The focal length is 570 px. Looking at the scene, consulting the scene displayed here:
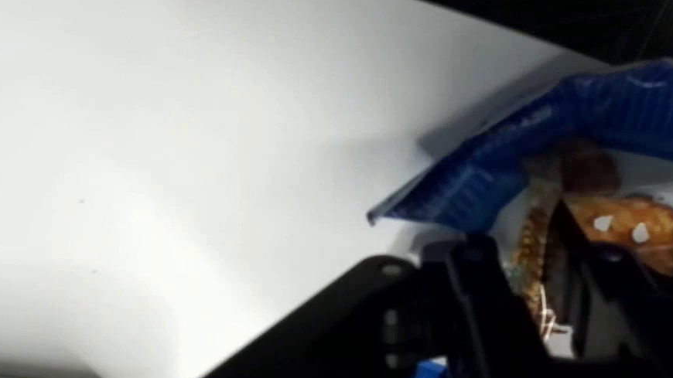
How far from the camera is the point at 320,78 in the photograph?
17.3 centimetres

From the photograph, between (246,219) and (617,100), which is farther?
(246,219)

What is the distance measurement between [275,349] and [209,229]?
0.335ft

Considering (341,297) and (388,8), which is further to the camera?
(388,8)

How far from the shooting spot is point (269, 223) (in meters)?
0.19

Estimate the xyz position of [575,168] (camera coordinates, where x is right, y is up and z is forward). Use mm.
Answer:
(68, 6, 156)

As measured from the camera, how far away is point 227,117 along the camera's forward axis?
180mm

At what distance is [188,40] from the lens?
173 millimetres

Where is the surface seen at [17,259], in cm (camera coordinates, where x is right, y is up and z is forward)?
(-10.6, -2.3, 20.5)

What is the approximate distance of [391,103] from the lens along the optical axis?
17.4cm

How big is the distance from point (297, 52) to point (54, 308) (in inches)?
4.91

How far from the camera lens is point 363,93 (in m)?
0.17

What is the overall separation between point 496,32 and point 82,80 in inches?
4.94

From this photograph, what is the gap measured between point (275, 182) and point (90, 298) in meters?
0.08

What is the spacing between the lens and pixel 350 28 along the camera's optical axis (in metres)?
0.17

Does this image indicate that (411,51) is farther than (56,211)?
No

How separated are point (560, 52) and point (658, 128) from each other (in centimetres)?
3.6

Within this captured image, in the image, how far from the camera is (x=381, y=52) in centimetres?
16.9

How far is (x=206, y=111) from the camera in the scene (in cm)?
18.0

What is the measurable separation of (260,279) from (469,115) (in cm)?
9.0

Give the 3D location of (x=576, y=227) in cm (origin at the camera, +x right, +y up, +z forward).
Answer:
(6.1, -1.0, 13.8)

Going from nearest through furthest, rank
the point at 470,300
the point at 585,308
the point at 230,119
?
the point at 470,300 < the point at 585,308 < the point at 230,119

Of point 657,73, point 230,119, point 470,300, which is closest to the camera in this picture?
point 470,300
